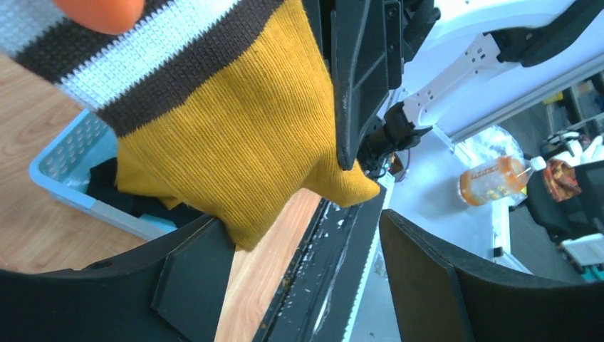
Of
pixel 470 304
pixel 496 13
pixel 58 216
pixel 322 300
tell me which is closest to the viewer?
pixel 470 304

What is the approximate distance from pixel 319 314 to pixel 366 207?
0.23m

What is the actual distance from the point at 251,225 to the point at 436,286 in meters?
0.07

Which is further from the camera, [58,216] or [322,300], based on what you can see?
[322,300]

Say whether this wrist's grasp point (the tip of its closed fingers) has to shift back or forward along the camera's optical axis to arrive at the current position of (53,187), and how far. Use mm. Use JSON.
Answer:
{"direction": "forward", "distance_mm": 139}

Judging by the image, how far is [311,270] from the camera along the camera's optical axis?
50.5 cm

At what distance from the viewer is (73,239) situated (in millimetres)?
348

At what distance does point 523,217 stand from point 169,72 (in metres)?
3.14

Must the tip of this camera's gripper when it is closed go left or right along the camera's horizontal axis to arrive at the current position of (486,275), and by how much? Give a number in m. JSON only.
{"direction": "right", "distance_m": 0.042}

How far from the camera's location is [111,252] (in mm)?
364

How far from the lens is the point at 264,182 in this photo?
0.392 feet

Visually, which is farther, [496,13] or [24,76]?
[24,76]

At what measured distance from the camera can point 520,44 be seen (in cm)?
39.3

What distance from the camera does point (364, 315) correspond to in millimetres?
525

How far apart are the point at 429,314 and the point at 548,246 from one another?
10.848 ft

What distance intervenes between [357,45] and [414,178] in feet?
2.27

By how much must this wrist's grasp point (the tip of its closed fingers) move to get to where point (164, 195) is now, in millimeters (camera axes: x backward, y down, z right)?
(-236, 8, -179)

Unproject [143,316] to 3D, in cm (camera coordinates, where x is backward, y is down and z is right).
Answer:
(-6.8, 3.2, -3.7)

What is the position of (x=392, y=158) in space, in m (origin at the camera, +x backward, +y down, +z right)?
(-0.747, -0.038, 0.207)

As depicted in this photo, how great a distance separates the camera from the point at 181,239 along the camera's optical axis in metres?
0.10

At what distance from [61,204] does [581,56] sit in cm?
101.8

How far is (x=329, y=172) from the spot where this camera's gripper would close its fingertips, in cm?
2.5

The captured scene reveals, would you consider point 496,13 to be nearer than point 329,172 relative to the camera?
No

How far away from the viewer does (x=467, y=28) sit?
1.045 ft

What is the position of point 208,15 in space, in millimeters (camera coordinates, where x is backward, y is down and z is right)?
(-89, -46, -29)

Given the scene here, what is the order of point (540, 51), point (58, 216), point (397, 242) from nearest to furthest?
point (397, 242)
point (58, 216)
point (540, 51)

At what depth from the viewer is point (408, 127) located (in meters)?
0.59
